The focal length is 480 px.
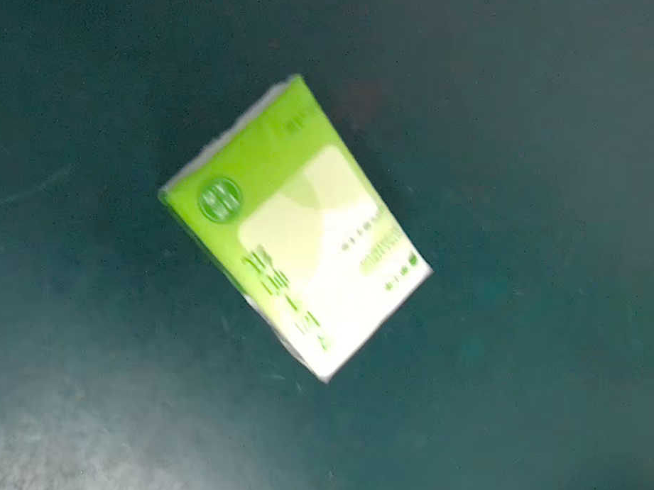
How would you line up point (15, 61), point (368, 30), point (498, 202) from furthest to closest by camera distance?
point (498, 202)
point (368, 30)
point (15, 61)

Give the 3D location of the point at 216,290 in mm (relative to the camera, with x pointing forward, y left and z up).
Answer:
(164, 38, -15)

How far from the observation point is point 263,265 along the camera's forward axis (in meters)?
0.142

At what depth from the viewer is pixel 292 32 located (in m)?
0.166

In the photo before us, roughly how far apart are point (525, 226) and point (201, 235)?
0.136 metres

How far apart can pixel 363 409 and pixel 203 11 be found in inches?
5.57

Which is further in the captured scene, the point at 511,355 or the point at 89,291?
the point at 511,355

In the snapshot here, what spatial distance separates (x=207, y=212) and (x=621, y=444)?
0.235 meters

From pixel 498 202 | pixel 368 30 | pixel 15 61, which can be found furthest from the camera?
pixel 498 202

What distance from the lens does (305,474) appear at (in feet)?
0.587

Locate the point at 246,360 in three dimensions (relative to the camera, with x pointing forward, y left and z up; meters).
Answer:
(0.169, 0.029, -0.040)

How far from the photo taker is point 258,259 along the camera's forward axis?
141 mm

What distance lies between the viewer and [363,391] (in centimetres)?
18.4

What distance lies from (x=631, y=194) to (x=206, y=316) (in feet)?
0.636

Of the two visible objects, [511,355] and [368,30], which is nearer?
[368,30]

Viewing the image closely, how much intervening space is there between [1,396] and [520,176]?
0.658 feet

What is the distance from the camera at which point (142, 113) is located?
0.501 ft

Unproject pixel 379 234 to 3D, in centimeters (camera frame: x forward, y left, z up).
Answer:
(15.3, -1.7, 0.2)

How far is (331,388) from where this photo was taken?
180 millimetres

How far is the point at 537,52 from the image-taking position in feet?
0.647

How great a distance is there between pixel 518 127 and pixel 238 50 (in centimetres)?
11.1

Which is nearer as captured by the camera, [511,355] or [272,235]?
[272,235]

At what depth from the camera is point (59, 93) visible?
0.145m
